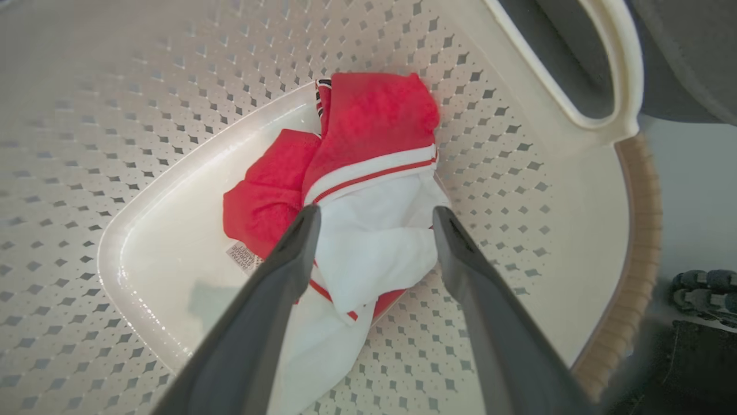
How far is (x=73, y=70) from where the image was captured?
99 millimetres

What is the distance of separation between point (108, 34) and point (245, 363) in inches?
4.96

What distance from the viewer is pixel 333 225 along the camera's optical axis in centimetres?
17.7

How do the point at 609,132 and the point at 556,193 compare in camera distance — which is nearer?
the point at 609,132

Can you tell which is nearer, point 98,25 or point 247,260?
point 98,25

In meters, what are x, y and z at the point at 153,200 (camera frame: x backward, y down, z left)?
(-0.196, 0.002, 0.153)

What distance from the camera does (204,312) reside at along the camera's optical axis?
213 millimetres

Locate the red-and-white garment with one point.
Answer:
[368,173]

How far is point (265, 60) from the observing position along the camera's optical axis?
169mm

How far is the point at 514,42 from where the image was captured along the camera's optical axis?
137 millimetres

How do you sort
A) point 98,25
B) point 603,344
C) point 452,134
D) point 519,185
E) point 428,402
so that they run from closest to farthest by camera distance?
point 98,25
point 603,344
point 428,402
point 519,185
point 452,134

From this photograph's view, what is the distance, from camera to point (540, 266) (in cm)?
16.6

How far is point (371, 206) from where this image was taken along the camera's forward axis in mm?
186

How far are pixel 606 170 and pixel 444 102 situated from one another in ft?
0.339

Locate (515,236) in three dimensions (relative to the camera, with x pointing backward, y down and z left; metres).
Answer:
(-0.192, 0.026, -0.100)

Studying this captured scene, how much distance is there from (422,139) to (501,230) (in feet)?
0.287

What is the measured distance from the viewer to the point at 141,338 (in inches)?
7.07

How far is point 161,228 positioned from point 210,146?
7.2 cm
